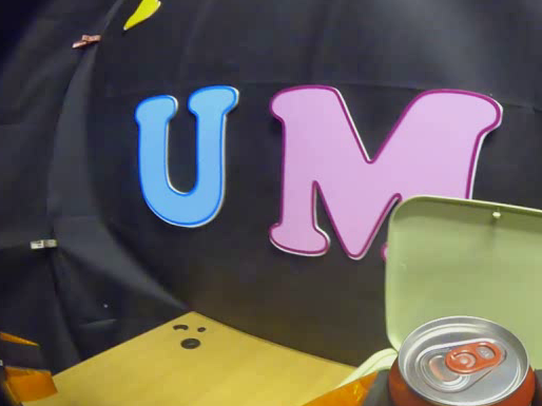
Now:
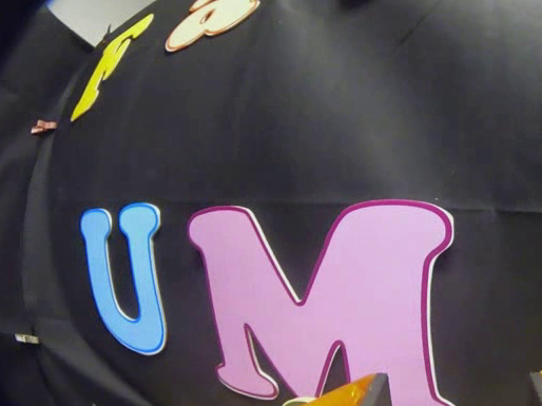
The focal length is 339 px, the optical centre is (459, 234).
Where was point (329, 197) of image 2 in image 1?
[408, 84]
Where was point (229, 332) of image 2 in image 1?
[294, 190]
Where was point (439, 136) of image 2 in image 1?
[500, 53]
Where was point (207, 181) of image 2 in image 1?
[290, 69]
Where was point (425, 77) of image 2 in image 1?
[494, 11]
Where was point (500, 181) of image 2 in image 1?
[539, 90]
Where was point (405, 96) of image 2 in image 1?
[477, 22]
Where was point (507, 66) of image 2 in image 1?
out of view
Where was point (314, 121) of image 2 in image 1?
[402, 30]
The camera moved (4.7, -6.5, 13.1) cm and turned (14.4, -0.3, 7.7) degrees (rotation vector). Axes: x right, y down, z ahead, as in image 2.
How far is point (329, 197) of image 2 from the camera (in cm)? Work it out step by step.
In image 1: (408, 84)
Lens distortion: too large to triangulate
Depth ≈ 33.3 cm
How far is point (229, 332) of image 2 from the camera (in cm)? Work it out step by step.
In image 1: (294, 190)
Lens distortion: too large to triangulate
Depth ≈ 35.5 cm
